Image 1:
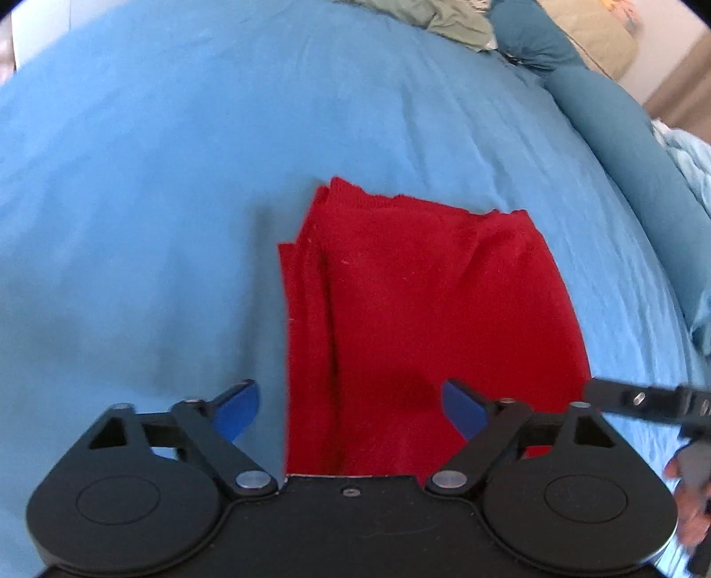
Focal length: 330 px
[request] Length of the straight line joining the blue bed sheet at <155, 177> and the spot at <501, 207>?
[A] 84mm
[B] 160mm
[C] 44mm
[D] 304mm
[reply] D
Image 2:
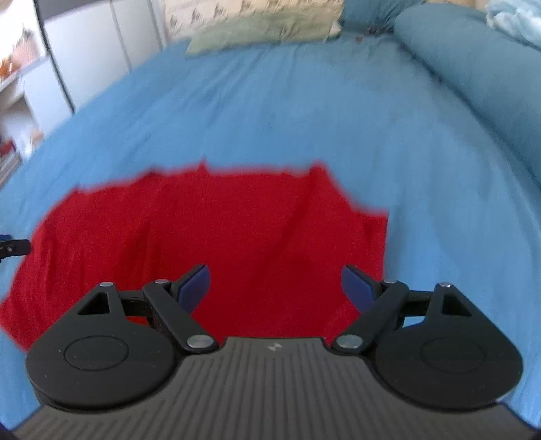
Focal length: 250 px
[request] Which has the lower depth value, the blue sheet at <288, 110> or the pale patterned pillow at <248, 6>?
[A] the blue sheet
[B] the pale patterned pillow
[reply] A
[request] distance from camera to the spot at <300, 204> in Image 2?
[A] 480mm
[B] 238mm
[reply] B
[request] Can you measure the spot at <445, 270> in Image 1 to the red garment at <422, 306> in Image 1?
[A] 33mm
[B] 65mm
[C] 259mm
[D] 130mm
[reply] A
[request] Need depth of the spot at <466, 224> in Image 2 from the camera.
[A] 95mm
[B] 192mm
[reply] B
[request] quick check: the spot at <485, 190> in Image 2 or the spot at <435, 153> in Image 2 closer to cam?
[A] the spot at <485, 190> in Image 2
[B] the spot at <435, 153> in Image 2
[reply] A
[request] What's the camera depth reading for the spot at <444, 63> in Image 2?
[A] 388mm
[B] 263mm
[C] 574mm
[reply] A
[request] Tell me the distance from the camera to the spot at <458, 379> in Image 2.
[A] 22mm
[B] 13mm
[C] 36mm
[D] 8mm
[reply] C
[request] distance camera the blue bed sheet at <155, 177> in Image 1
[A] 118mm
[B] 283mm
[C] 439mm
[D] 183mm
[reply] D
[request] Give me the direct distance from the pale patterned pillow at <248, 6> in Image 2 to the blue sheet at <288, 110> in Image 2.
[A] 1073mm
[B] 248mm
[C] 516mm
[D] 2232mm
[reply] A
